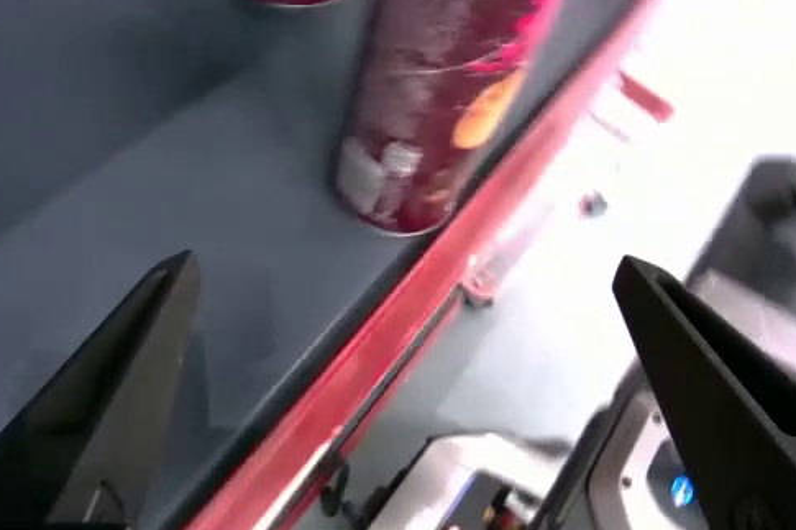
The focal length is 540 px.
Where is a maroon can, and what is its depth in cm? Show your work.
Location: (429, 107)
Edges: (360, 77), (503, 120)
Size in the image = √((503 - 360)² + (120 - 77)²) = 149 px
Real size ≈ 6.0 cm
Depth = focal length × real size / size in the image = 540 × 6.0 / 149 = 21.7 cm
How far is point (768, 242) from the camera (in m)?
0.488
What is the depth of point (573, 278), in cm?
141.1
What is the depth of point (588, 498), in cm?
38.5
